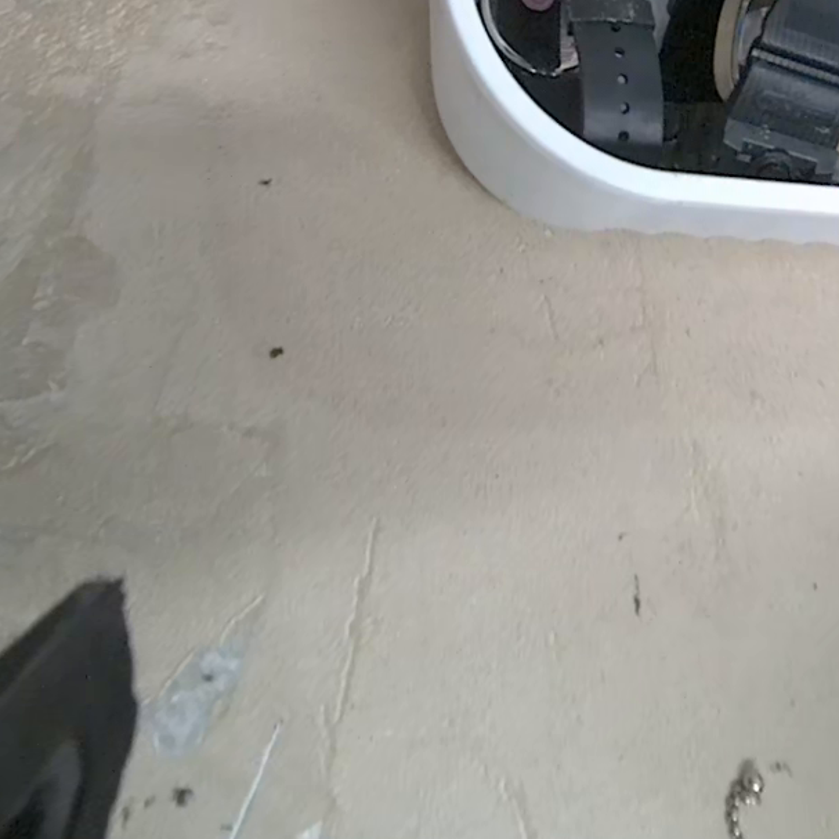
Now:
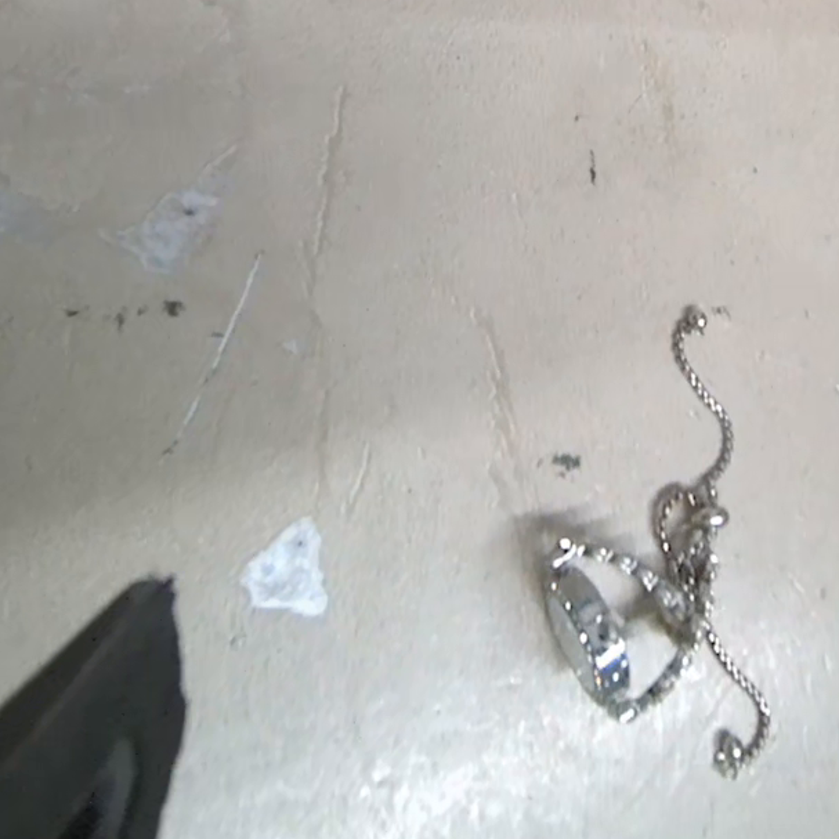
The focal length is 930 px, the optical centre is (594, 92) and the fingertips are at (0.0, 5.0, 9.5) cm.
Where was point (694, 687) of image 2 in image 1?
out of view
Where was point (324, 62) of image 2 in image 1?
[358, 492]
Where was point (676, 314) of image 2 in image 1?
[730, 774]
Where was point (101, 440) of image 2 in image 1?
out of view
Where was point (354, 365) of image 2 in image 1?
out of view
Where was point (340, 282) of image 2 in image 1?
[361, 753]
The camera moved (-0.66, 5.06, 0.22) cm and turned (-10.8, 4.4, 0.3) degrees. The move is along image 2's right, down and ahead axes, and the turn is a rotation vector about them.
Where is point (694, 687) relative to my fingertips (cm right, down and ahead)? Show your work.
Same point in image 1: out of view, so can't triangulate
Depth by eye ~ 21.5 cm
Right of the camera ~ 2.4 cm
Down from the camera ~ 12.9 cm
Offset = (right, down, depth) - fingertips = (2.4, 12.9, 21.5) - (0.0, 5.0, 9.5) = (2.4, 7.9, 12.0) cm
Between the fingers? no
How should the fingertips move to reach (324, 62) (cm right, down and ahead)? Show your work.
Same point in image 1: (358, 492)
Lens distortion: small, but non-square pixels can throw off triangulation
Depth by eye ~ 21.3 cm
Right of the camera = (x - centre x) * depth / focal length = (324 - 594) * 21.3 / 930 = -6.2 cm
Down from the camera = (y - centre y) * depth / focal length = (62 - 92) * 21.3 / 930 = -0.7 cm
Offset = (right, down, depth) - fingertips = (-6.2, -0.7, 21.3) - (0.0, 5.0, 9.5) = (-6.2, -5.7, 11.8) cm
Between the fingers? no
